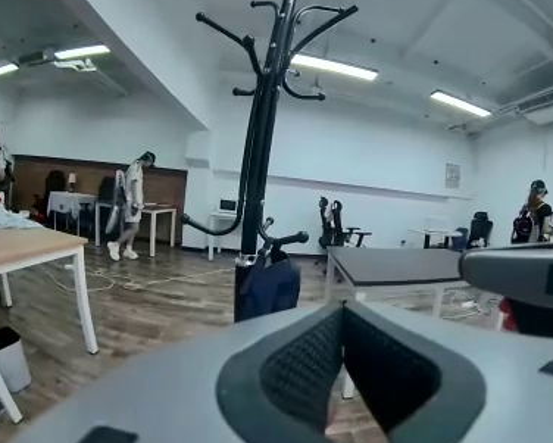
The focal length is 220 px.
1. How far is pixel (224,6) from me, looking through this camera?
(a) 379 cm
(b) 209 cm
b
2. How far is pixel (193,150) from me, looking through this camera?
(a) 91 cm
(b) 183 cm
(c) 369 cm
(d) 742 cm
c
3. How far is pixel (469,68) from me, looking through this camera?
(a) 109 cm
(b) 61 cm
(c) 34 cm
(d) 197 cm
d
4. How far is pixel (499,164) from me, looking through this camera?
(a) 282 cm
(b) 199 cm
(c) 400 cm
a
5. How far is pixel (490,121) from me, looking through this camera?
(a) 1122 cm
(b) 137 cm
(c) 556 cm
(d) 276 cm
d
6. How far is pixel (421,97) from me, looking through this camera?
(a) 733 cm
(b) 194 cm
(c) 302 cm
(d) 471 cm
c
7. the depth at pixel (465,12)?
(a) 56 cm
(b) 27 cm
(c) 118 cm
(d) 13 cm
c
